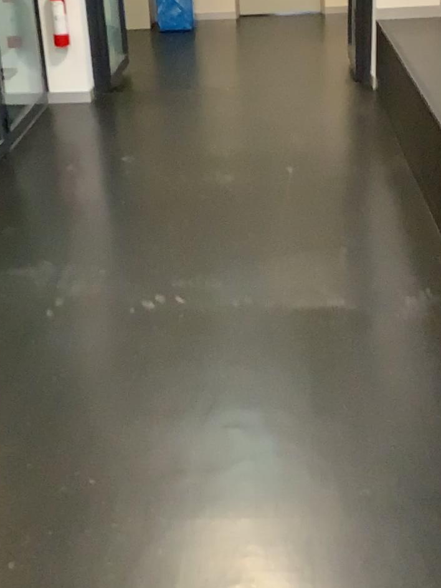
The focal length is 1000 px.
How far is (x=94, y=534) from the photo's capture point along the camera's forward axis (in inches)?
99.6

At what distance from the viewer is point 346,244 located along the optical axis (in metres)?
4.46

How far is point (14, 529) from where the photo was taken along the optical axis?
256 cm

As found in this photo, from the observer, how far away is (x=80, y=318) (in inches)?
151

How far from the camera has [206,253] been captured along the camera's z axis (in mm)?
4441

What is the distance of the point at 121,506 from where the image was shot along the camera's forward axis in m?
2.65

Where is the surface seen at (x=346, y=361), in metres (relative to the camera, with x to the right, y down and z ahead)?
(0.43, 0.23, 3.42)

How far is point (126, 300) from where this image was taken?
3988mm

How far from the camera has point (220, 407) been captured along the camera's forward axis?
3.14 m

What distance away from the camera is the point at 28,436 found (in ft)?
9.91
